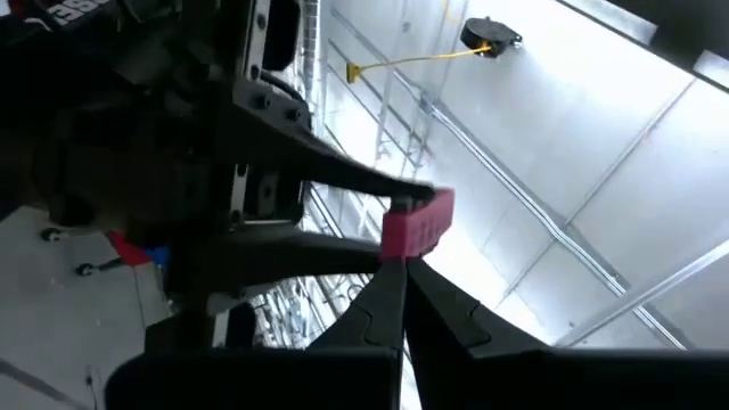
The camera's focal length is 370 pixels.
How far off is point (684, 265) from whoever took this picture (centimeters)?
It's roughly 164.5 centimeters from the lens.

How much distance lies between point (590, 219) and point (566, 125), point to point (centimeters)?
The distance is about 56.5 centimeters.

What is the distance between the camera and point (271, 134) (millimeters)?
Maybe 128 millimeters.

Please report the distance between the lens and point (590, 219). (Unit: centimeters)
216.2 centimeters, roughly.

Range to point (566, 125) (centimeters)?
Roughly 211.2 centimeters.

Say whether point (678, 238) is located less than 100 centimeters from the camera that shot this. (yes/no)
no

